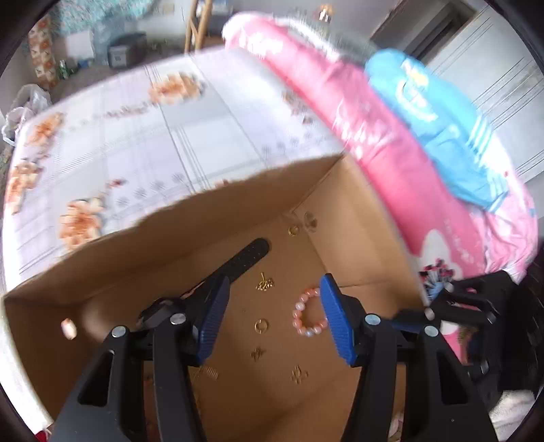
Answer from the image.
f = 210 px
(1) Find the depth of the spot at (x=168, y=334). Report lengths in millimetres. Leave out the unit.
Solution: 65
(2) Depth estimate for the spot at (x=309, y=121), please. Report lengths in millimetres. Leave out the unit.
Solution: 309
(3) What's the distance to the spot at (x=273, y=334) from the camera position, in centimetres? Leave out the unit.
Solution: 20.2
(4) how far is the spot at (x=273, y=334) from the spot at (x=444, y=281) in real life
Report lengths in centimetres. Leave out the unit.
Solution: 33.3
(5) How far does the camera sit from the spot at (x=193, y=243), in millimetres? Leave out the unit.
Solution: 181
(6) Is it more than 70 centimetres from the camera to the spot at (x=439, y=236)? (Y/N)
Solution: N.
